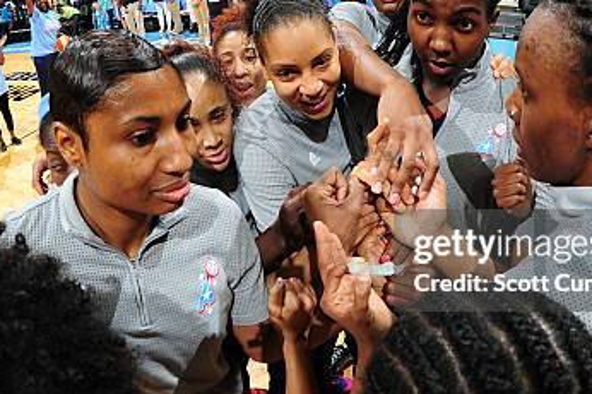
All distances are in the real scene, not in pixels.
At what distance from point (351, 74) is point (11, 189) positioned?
17.2 ft

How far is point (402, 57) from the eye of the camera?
2321 millimetres

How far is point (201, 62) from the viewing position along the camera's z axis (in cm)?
225

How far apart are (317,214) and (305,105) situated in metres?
0.42

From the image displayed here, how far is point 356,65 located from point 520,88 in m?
0.77

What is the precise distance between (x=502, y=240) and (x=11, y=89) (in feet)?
27.6

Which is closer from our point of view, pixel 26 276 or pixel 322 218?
pixel 26 276

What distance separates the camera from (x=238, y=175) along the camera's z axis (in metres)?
2.31

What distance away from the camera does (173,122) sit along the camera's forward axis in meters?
1.47

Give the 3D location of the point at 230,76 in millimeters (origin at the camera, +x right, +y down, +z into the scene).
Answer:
(-232, -425, 2612)

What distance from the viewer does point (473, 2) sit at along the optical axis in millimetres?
1951

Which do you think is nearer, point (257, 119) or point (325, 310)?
point (325, 310)

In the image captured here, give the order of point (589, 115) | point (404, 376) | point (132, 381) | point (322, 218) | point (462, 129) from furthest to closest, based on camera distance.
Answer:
point (462, 129), point (322, 218), point (589, 115), point (132, 381), point (404, 376)

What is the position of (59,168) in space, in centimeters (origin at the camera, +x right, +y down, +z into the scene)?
(-79, -10, 250)

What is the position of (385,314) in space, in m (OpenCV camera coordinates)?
(0.16, 0.21, 1.38)

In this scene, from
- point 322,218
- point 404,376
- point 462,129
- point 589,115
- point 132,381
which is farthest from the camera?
point 462,129

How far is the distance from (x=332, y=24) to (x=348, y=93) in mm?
292

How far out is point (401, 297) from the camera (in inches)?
56.5

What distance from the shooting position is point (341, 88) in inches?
87.6

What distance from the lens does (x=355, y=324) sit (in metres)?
1.36

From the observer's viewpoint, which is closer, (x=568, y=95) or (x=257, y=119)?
(x=568, y=95)

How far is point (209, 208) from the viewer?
1653 mm

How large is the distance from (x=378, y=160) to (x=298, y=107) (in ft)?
1.47
